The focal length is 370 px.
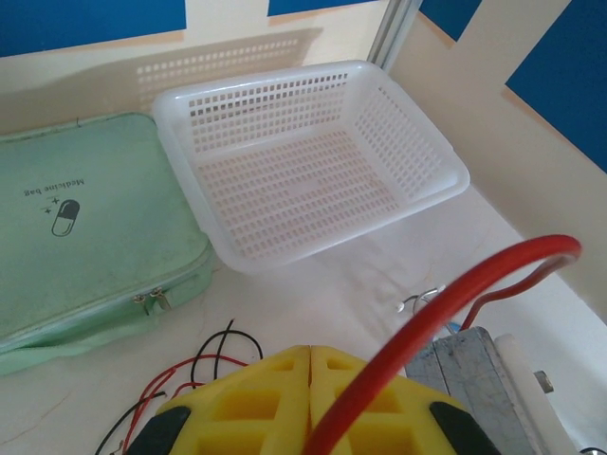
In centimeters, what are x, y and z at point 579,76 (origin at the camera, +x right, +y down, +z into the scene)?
(37.8, -20.7, 50.6)

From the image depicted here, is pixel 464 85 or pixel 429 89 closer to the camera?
pixel 464 85

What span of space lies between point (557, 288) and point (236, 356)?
483mm

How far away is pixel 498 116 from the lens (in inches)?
24.26

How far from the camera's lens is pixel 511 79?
1.893ft

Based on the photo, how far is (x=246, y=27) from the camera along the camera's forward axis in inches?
21.10

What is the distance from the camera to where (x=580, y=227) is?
0.577 m

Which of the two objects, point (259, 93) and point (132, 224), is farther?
point (259, 93)

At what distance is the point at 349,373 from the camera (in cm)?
7.5

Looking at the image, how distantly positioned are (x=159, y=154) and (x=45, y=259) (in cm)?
15.3

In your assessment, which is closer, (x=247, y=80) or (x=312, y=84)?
(x=247, y=80)

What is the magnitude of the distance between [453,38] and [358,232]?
1.455 feet

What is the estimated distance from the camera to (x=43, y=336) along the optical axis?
12.25 inches

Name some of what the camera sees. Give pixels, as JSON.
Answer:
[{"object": "red cable", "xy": [455, 296]}]

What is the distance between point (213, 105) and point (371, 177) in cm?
25.6

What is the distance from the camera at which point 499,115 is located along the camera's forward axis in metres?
0.615

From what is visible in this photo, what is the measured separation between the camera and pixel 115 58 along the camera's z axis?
46.1 centimetres

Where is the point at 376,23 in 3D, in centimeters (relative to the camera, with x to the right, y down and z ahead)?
(13.3, -37.8, 68.7)
